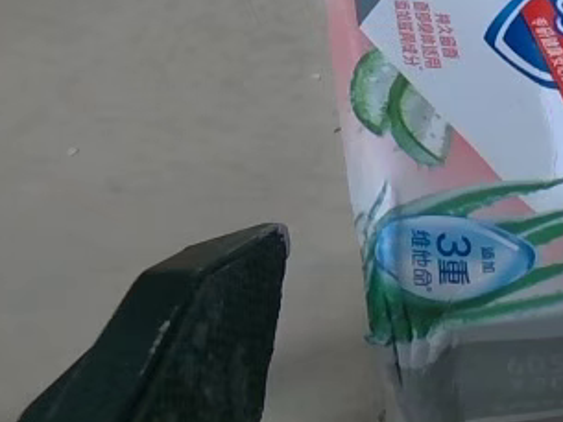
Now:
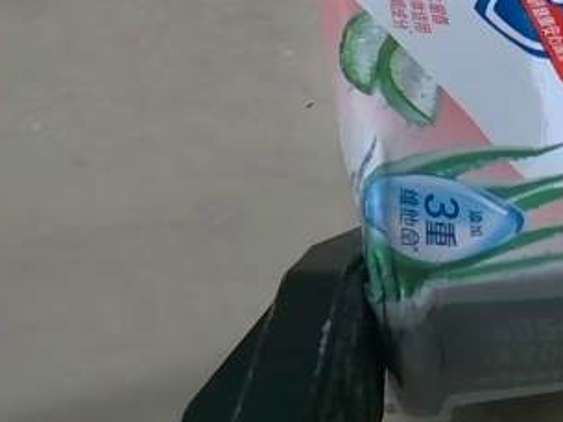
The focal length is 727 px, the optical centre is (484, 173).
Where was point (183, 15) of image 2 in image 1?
[211, 38]
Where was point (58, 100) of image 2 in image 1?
[92, 123]
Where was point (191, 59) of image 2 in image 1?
[220, 83]
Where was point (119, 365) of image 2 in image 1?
hidden
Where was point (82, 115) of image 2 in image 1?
[116, 138]
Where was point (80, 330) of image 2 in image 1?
hidden
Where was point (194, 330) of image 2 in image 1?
hidden
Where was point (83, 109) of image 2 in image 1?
[118, 133]
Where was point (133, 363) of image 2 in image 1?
hidden
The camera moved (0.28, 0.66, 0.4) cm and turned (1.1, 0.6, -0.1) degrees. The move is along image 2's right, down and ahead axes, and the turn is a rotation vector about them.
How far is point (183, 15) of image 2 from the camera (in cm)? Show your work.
Match in image 1: (211, 38)
Lens distortion: small
Corrected for the turn = (211, 38) rotated by (-1.1, -0.6, 0.1) degrees = (203, 51)
Disparity in y = 51 - 15 = 36 px
Pixels from centre = 51 - 173 = -122 px
Depth = (focal length * move down - pixels from centre * move ahead) / disparity = (727 * 0.66 - (-122) * 0.4) / 36 = (479.82 - (-48.8)) / 36 = 528.62 / 36 = 14.7 cm
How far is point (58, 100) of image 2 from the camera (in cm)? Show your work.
Match in image 1: (92, 123)
Lens distortion: too large to triangulate
Depth ≈ 13.5 cm
